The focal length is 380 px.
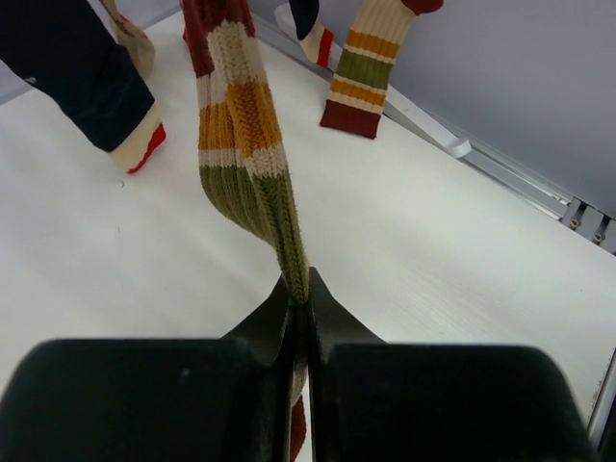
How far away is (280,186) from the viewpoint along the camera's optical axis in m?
0.096

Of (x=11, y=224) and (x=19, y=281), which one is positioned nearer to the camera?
(x=19, y=281)

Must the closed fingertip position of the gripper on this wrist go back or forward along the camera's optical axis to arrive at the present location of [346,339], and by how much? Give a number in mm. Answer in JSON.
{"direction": "back", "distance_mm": 70}

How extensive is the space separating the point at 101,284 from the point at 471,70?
50.0cm

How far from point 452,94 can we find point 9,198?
0.554 m

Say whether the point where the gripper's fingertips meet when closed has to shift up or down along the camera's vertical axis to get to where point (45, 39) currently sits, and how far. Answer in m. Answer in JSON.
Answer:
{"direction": "up", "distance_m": 0.163}

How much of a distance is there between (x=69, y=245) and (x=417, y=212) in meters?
0.365

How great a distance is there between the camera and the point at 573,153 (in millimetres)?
471

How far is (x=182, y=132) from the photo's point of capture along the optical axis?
45.7 centimetres

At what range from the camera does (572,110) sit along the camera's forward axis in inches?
17.45

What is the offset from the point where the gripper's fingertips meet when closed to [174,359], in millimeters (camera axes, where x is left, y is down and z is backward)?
(9, -7, 116)

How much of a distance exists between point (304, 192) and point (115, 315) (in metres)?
0.226

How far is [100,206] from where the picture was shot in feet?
1.305

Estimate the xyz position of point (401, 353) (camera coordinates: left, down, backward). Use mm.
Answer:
(-8, 11, -34)

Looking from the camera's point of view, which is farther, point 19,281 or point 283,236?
point 19,281

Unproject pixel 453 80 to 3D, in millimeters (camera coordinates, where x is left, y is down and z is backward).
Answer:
(-196, -207, -508)

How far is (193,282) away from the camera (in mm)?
363

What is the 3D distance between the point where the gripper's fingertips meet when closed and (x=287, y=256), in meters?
0.045

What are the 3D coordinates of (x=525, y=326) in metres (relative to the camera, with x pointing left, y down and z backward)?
(-0.211, 0.091, -0.366)

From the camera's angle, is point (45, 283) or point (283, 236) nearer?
point (283, 236)

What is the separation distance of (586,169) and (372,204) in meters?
0.285

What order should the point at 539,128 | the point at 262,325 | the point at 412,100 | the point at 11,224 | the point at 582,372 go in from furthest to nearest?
the point at 412,100
the point at 539,128
the point at 11,224
the point at 582,372
the point at 262,325

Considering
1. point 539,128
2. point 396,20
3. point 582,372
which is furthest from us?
point 539,128

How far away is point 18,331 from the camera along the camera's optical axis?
329mm

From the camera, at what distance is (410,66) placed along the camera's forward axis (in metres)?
0.535

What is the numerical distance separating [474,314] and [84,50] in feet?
1.368

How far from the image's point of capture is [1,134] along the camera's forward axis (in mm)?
435
